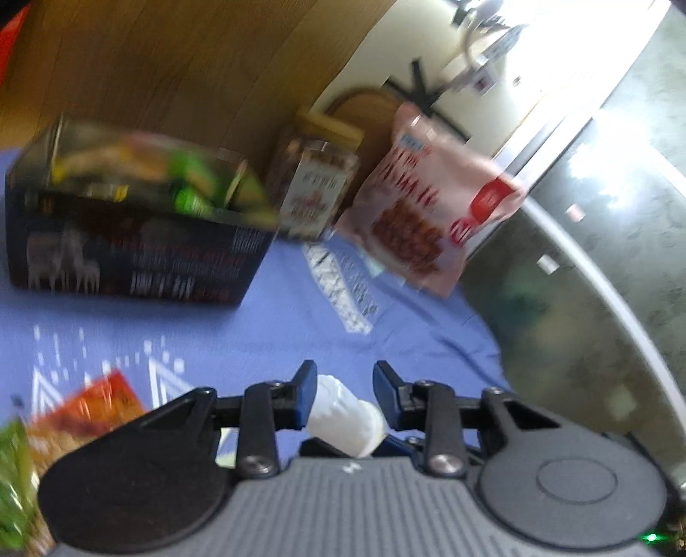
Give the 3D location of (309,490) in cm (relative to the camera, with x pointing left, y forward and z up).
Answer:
(0.8, 5.4, -3.9)

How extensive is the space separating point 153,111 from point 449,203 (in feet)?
1.37

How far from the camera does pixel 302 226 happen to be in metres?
0.39

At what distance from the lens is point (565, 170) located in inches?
19.63

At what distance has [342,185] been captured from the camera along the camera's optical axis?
37.6 centimetres

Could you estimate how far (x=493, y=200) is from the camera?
1.446ft

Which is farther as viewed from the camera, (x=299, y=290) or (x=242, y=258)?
(x=299, y=290)

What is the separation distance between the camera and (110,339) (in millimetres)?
163

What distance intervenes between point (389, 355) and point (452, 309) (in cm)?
23.0

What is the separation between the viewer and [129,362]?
0.535 ft

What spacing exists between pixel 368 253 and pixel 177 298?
0.32 meters

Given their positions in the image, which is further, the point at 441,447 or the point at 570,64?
the point at 570,64

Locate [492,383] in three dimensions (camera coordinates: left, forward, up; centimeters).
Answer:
(-21.6, 44.2, -13.7)

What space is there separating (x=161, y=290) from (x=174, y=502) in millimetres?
198

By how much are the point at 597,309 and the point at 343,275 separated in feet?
1.52

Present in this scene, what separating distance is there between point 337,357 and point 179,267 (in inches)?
6.12

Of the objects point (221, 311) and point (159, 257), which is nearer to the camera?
point (159, 257)

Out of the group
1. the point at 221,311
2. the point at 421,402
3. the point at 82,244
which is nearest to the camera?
the point at 421,402

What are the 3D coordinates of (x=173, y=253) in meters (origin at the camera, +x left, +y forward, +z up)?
(0.121, 0.191, 0.028)

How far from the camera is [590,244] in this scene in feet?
1.53

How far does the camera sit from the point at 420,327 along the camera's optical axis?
0.41 meters

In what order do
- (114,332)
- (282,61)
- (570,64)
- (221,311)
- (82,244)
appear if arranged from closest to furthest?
(82,244), (114,332), (221,311), (282,61), (570,64)

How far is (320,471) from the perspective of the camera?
2.37 inches
